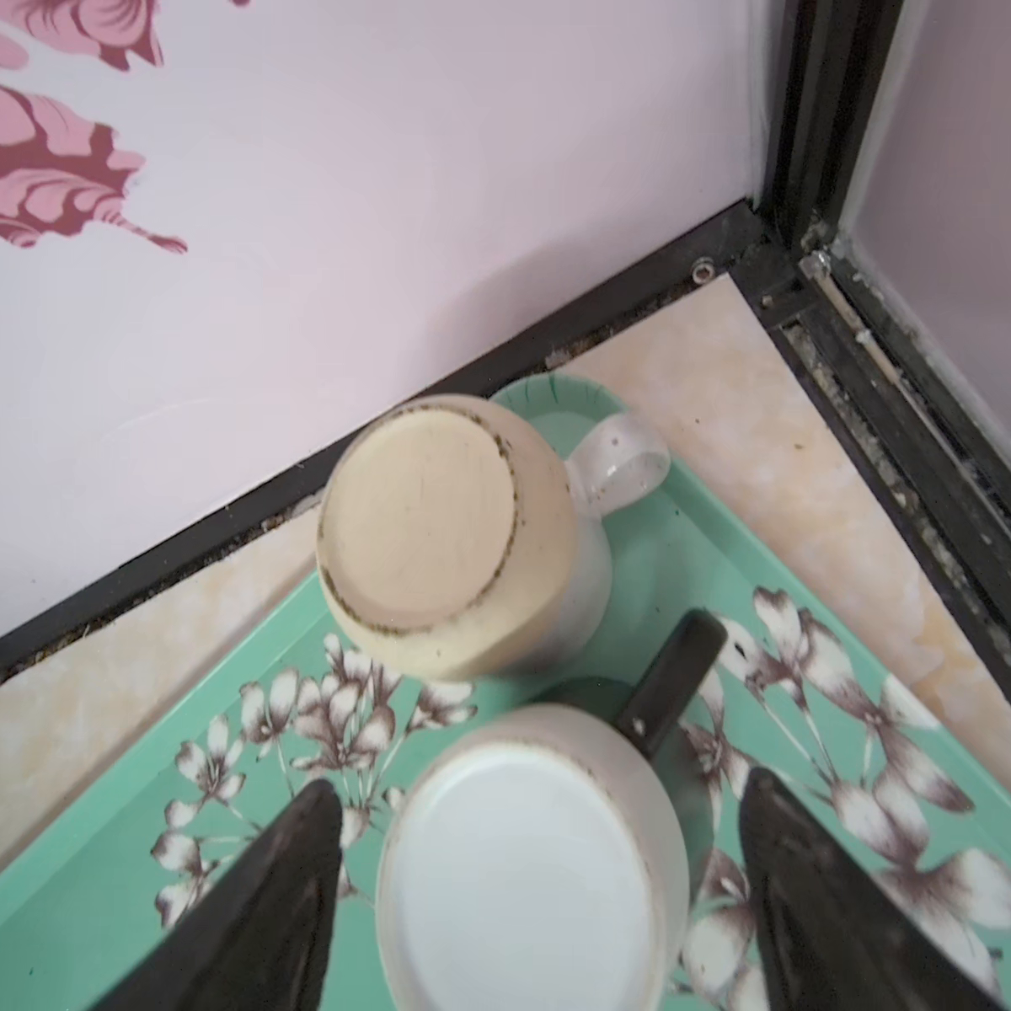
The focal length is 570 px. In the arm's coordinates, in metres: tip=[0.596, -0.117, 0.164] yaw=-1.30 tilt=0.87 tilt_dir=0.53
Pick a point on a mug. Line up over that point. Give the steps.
Mug: at (461, 524)
Where the gripper would land: (579, 778)
Gap right in the image ≈ -0.033 m
Gap up in the image ≈ 0.061 m
Image right, in the arm's axes = (cos(yaw), sin(yaw)) = (cos(-1.30), sin(-1.30)) = (0.267, -0.964)
Image up, in the arm's axes = (-sin(yaw), cos(yaw)) = (0.964, 0.267)
Move = gap right * image right + gap up * image up = -0.033 * (0.267, -0.964) + 0.061 * (0.964, 0.267) = (0.050, 0.048) m
Target = tip + move = (0.596, -0.117) + (0.050, 0.048) = (0.646, -0.069) m
Length of the move = sqrt(0.050^2 + 0.048^2) = 0.069 m
Lined up already (within 0.02 m)? 0.069 >= 0.02, so no
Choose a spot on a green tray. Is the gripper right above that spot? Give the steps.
Green tray: at (62, 924)
Where the gripper would land: (579, 778)
Gap right in the image ≈ -0.278 m
Gap up in the image ≈ -0.074 m
Image right, in the arm's axes = (cos(yaw), sin(yaw)) = (cos(-1.30), sin(-1.30)) = (0.267, -0.964)
Image up, in the arm's axes = (-sin(yaw), cos(yaw)) = (0.964, 0.267)
Move = gap right * image right + gap up * image up = -0.278 * (0.267, -0.964) + (-0.074) * (0.964, 0.267) = (-0.146, 0.248) m
Target = tip + move = (0.596, -0.117) + (-0.146, 0.248) = (0.450, 0.131) m
Length of the move = sqrt((-0.146)^2 + 0.248^2) = 0.288 m
Lined up (within 0.02 m)? 0.288 >= 0.02, so no
